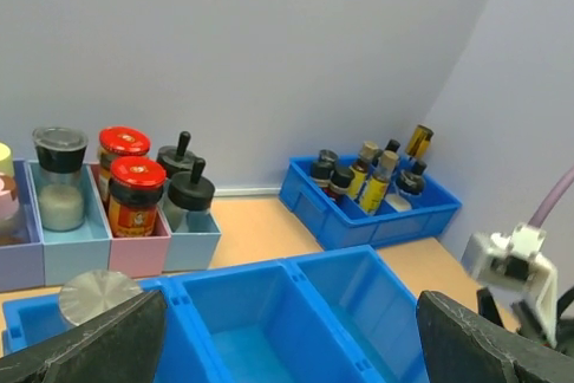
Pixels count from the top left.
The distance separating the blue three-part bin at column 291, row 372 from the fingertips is 0.447 m.
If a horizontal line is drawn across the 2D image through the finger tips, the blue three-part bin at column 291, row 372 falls below it.
